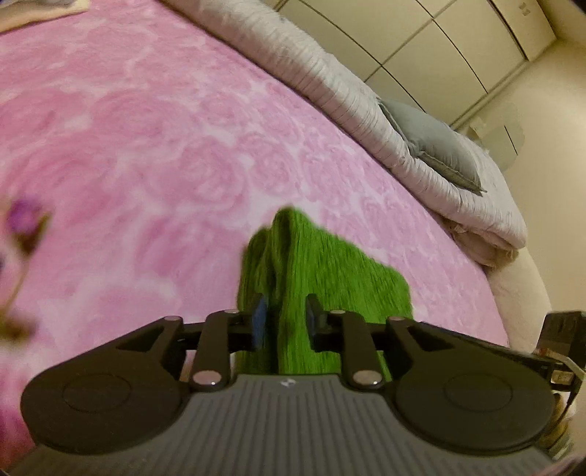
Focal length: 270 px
distance camera to the point at (402, 232) ... 60.1 cm
distance camera to the grey pillow seen at (436, 150) ... 80.6 cm
distance camera to the point at (318, 77) ... 62.6 cm
distance camera to the rolled grey-white duvet seen at (366, 106) ... 69.8 cm
